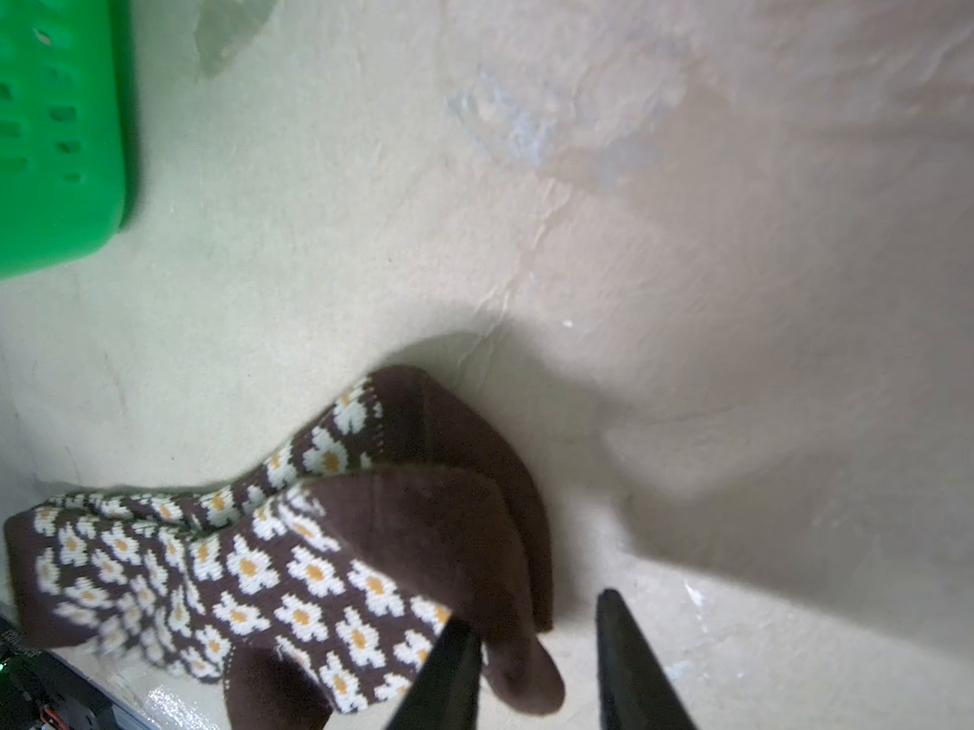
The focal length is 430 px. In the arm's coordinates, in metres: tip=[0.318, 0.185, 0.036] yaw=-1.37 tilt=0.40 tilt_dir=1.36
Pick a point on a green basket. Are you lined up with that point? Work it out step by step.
Green basket: pixel (31, 176)
Going straight down, the gripper lands at: (541, 622)
Gap right in the picture ≈ -0.129 m
Gap up in the picture ≈ 0.088 m
Picture right, in the arm's axes = (cos(yaw), sin(yaw)) = (cos(-1.37), sin(-1.37)) = (0.199, -0.980)
Picture up, in the arm's axes = (-sin(yaw), cos(yaw)) = (0.980, 0.199)
Move = gap right * picture right + gap up * picture up = -0.129 * (0.199, -0.980) + 0.088 * (0.980, 0.199) = (0.061, 0.144) m
Goal = tip + move = (0.318, 0.185) + (0.061, 0.144) = (0.379, 0.329) m
Distance to move = sqrt(0.061^2 + 0.144^2) = 0.156 m
Lined up (within 0.02 m)? 0.156 >= 0.02, so no
